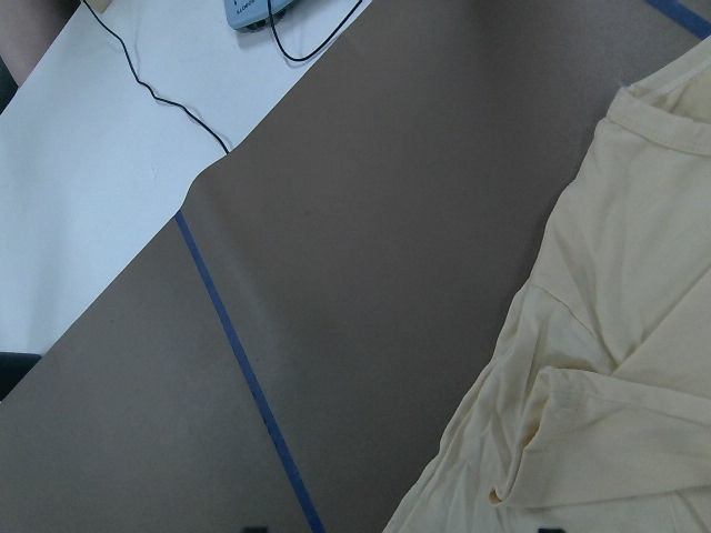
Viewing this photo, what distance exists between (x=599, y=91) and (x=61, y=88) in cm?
91.5

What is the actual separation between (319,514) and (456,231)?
22.7 cm

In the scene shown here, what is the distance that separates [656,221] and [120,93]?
788 mm

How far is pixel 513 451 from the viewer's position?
0.32 meters

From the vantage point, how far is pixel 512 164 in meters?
0.35

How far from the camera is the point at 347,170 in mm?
424

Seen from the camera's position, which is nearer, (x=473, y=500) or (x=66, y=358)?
(x=473, y=500)

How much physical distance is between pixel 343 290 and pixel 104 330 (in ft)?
0.98

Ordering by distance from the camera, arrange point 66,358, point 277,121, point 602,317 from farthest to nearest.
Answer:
point 66,358 → point 277,121 → point 602,317

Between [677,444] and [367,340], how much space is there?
20.0 centimetres

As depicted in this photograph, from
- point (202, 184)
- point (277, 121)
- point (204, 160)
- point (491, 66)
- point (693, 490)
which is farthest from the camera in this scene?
point (204, 160)

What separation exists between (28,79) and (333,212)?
0.89 metres

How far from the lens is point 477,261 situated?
1.151ft

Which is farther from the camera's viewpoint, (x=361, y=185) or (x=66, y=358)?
(x=66, y=358)

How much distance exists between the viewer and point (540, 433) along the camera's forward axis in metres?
0.31

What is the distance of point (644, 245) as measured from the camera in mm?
298

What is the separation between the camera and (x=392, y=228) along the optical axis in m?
0.39

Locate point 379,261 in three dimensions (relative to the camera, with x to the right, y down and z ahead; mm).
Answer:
(17, -3, 390)

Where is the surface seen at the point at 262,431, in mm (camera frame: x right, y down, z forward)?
(-76, 134, 414)

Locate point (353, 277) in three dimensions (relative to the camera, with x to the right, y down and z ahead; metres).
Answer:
(-0.002, 0.009, 0.399)

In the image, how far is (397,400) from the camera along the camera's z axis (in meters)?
0.36

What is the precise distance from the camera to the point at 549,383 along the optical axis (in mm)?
309

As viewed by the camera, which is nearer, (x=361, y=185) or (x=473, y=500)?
(x=473, y=500)
